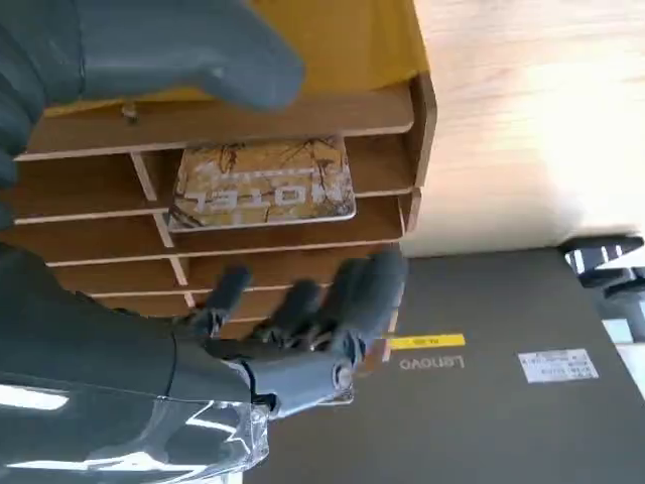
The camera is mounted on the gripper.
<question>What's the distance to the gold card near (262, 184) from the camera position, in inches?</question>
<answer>5.3</answer>
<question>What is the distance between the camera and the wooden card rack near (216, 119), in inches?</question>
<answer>5.9</answer>
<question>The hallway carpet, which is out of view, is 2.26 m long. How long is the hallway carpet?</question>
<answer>The hallway carpet is 2.26 m long.</answer>
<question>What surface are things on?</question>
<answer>A pale wood-look surface</answer>
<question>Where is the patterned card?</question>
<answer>In the wooden rack</answer>
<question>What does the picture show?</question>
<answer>Dark robotic hands reach near a wooden rack holding a patterned card, with a dark Lenovo-branded object beside it on a pale wood-look surface.</answer>
